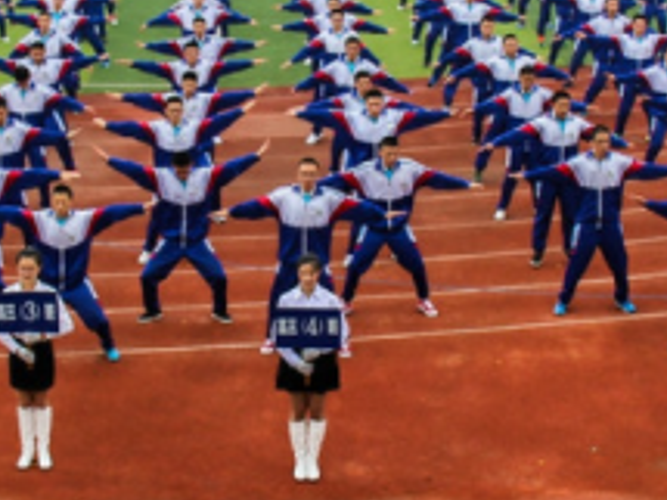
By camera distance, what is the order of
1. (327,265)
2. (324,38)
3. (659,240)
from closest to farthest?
(327,265) → (659,240) → (324,38)

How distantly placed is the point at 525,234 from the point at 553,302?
2.15 metres

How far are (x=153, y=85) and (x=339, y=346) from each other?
13.1m

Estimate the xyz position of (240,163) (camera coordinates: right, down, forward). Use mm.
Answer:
(-777, -725, 14025)

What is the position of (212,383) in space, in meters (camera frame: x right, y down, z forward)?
(-0.90, 0.99, 12.56)

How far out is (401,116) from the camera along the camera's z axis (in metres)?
15.6

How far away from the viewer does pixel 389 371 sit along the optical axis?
12879 millimetres

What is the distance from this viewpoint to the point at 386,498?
1074 centimetres

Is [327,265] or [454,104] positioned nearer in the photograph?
[327,265]

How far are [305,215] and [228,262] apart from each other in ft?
8.42

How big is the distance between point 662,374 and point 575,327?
112cm

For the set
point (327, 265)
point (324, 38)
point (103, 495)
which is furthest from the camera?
point (324, 38)

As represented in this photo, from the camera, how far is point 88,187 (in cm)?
1794

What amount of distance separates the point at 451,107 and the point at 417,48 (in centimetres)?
494

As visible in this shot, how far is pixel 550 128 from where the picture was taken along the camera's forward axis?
613 inches

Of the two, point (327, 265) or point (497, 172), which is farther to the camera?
point (497, 172)

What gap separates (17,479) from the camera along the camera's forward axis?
10.9m

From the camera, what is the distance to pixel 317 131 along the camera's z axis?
19.7 metres

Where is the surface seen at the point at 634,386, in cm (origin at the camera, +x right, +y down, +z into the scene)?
(219, 99, 1266)

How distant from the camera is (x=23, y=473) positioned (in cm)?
1096

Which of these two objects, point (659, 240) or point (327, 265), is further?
point (659, 240)

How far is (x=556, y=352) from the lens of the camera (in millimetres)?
13314

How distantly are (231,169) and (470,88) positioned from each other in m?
8.85
